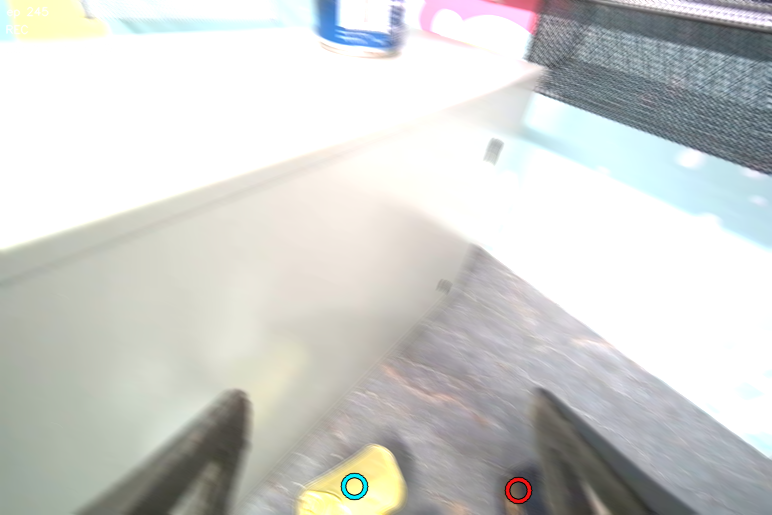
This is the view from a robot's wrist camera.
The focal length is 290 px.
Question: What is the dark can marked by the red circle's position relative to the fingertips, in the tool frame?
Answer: Right by 5.4 inches, down by 10.2 inches, forward by 3.8 inches.

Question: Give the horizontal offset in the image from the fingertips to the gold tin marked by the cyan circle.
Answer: Left by 1.3 inches.

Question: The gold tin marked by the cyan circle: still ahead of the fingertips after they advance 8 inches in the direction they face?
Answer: No.

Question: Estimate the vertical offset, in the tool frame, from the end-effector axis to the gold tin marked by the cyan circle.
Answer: Down by 9.7 inches.

